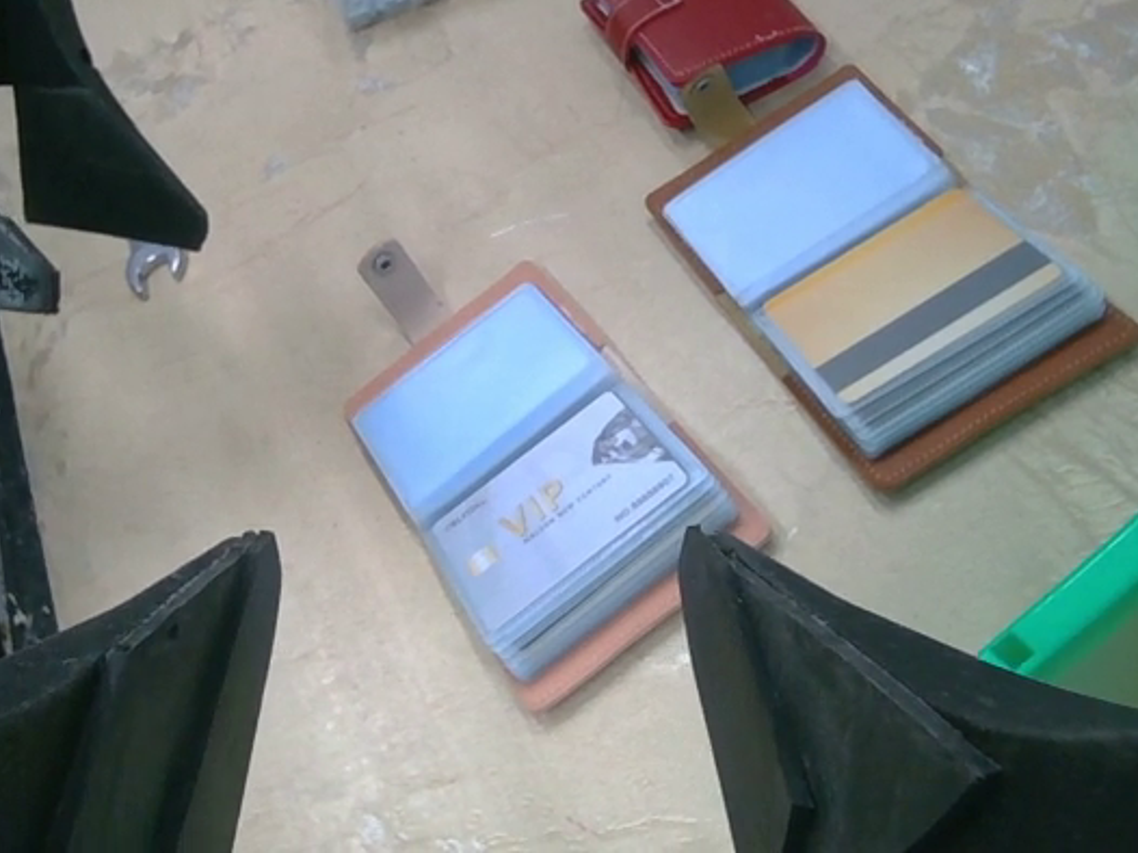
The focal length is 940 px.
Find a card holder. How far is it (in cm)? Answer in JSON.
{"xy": [453, 431], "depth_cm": 37.6}
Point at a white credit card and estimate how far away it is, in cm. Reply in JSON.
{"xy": [600, 475], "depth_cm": 33.6}
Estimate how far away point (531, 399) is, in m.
0.371
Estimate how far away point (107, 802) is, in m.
0.080
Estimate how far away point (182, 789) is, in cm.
9.9
